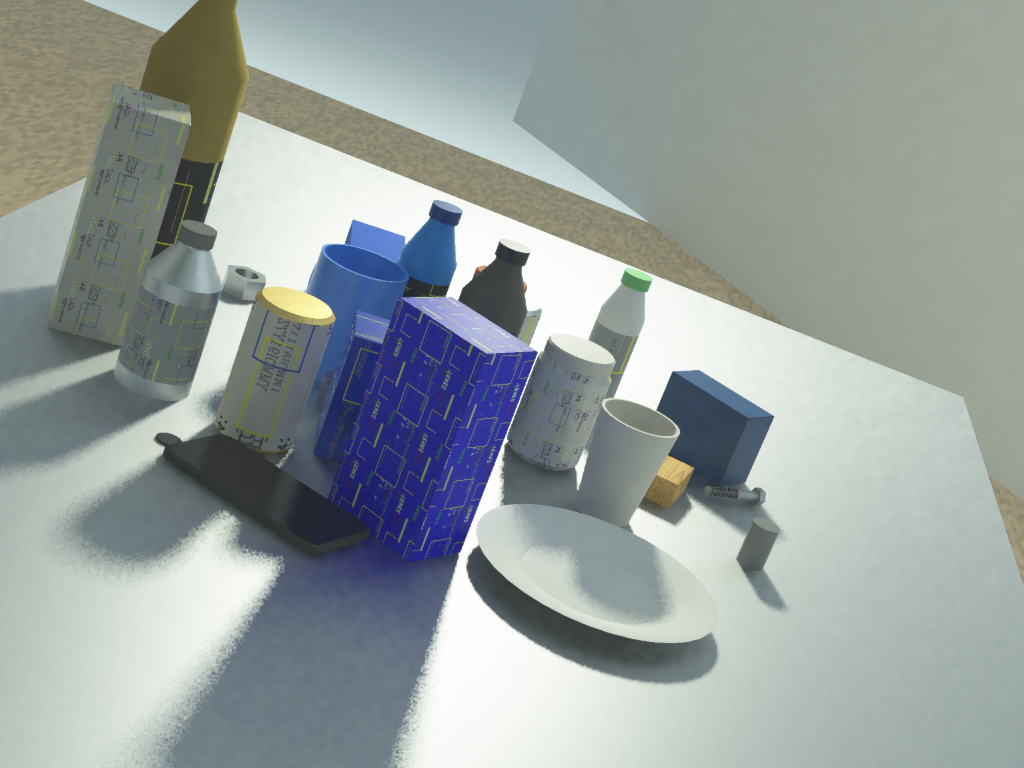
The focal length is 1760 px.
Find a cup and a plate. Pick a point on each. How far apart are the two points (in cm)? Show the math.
Cup: pixel (623, 459), depth ≈ 150.7 cm
Plate: pixel (596, 573), depth ≈ 142.6 cm
Difference in the image plane ≈ 9.3 cm
Depth difference = 150.7 − 142.6 = 8.1 cm
Total distance = √(difference in the image plane² + depth difference²) = √(9.3² + 8.1²) = 12.3 cm
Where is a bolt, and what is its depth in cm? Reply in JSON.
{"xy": [739, 494], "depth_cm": 169.5}
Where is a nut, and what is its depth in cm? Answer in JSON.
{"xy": [243, 282], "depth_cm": 172.7}
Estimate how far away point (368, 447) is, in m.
1.351
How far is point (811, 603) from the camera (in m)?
1.537
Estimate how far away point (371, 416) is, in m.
1.348
